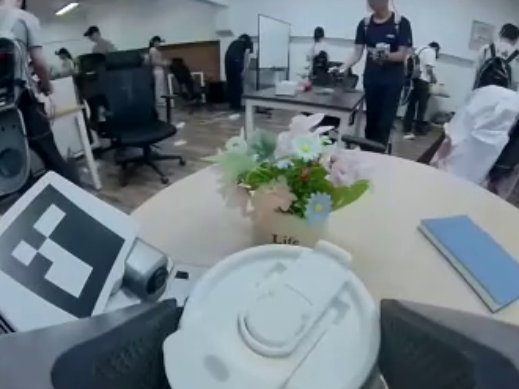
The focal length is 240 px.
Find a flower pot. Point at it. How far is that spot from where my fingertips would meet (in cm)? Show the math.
Where the fingertips would meet: pixel (258, 297), depth ≈ 10.7 cm
Flower pot: pixel (274, 227), depth ≈ 33.7 cm
Ahead = object depth - fingertip depth = 33.7 - 10.7 = 23.0 cm
Right of the fingertips ≈ 0.9 cm
Down from the fingertips ≈ 0.7 cm
Straight-line distance = √(ahead² + right² + down²) = √(23.0² + 0.9² + 0.7²) = 23.0 cm
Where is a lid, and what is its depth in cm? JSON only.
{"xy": [277, 339], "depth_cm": 7.2}
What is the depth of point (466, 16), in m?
3.083
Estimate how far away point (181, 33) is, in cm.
468.1
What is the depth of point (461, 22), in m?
3.177
